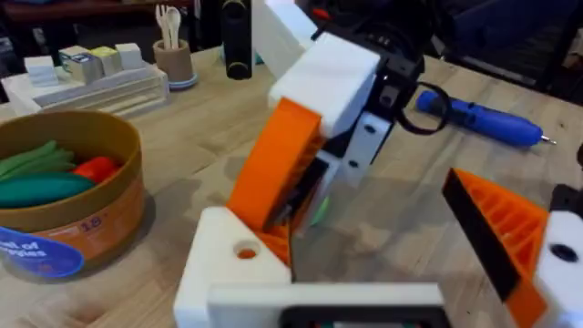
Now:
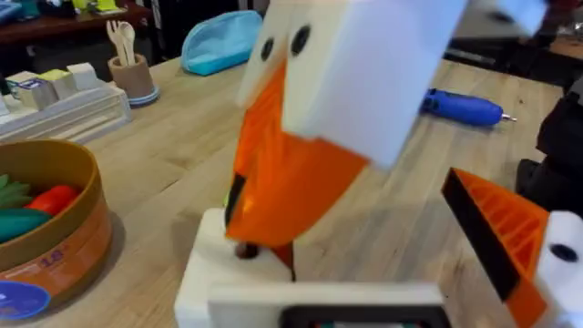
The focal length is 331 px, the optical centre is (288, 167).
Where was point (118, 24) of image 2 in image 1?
[167, 8]
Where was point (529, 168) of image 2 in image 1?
[566, 193]
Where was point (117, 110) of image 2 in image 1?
[157, 92]
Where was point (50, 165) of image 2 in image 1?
[95, 136]
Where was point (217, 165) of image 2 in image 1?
[247, 155]
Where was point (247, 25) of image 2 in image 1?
hidden
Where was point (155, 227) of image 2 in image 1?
[184, 207]
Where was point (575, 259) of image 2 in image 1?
on the gripper
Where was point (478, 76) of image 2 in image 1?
[519, 94]
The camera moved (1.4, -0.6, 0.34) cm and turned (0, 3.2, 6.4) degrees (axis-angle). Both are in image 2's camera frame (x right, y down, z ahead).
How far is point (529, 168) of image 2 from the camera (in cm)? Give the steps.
In image 1: (566, 193)
Lens distortion: small
Corrected for the turn = (566, 193) rotated by (0, -3.2, -6.4) degrees = (537, 163)
Shift in x = 537 - 529 = 8 px, too small to triangulate
Estimated depth ≈ 46.3 cm
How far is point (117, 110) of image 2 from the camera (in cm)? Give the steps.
In image 1: (157, 92)
Lens distortion: small
Corrected for the turn = (157, 92) rotated by (0, -3.2, -6.4) degrees = (127, 107)
Shift in x = 127 - 117 = 10 px
Pixels from centre = 127 - 288 = -161 px
Depth = (focal length * move right - pixels from centre * move ahead) / shift = (331 * 1.4 - (-161) * 0.34) / 10 = (463.4 - (-54.74)) / 10 = 518.14 / 10 = 51.8 cm
